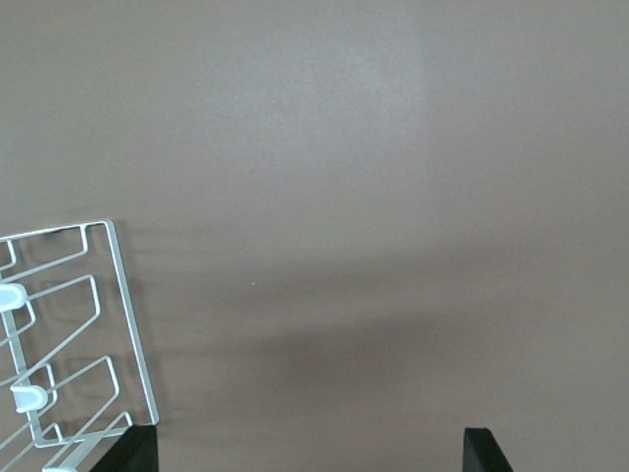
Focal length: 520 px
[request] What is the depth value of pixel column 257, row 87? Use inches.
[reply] 20.1in
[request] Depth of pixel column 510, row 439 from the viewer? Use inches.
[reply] 21.5in
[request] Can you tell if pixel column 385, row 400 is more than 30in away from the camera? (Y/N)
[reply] N
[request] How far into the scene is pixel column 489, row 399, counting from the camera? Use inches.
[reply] 21.3in
